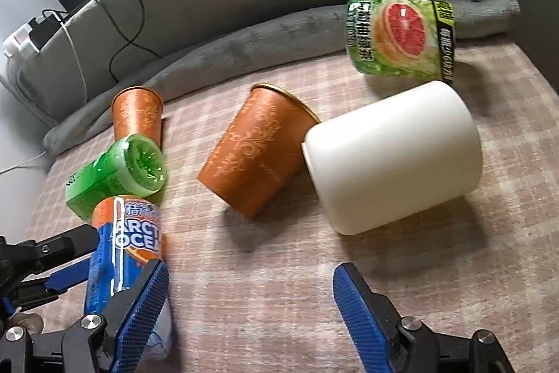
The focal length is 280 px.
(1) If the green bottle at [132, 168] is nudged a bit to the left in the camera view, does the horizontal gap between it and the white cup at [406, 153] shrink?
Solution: no
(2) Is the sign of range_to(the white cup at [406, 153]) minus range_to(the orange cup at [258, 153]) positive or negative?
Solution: negative
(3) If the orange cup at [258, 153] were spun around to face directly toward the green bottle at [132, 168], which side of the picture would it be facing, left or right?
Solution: left
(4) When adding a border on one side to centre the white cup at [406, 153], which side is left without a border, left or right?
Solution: left
